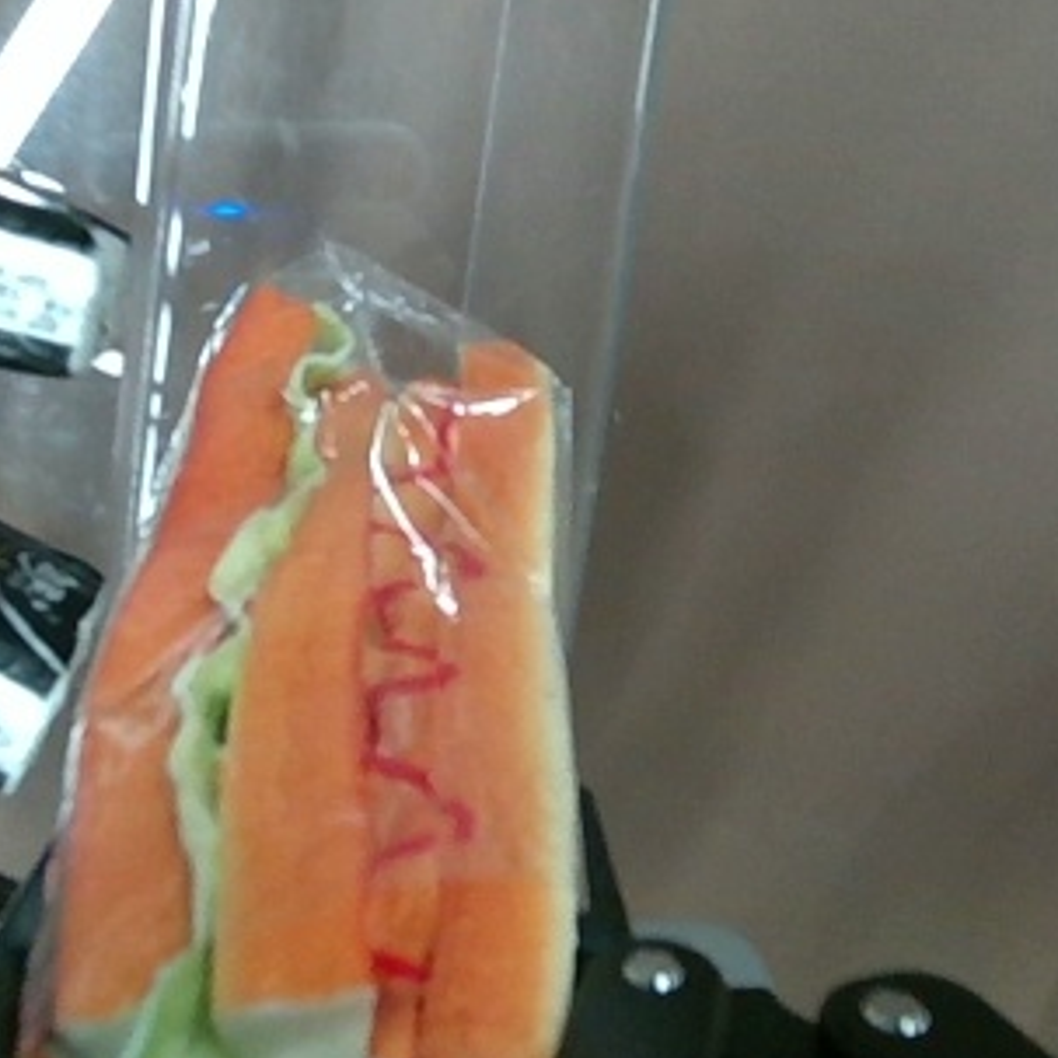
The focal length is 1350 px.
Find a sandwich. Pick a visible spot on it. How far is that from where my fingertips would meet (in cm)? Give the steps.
Where the fingertips would meet: pixel (343, 844), depth ≈ 15.5 cm
Sandwich: pixel (309, 975), depth ≈ 10.5 cm
Ahead = object depth − fingertip depth = 10.5 − 15.5 = -5.0 cm
Right of the fingertips ≈ 0.0 cm
Down from the fingertips ≈ -0.7 cm
Total distance = √(ahead² + right² + down²) = √((-5.0)² + 0.0² + (-0.7)²) = 5.0 cm
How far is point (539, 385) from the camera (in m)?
0.177
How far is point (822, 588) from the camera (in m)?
0.390
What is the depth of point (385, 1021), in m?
0.105
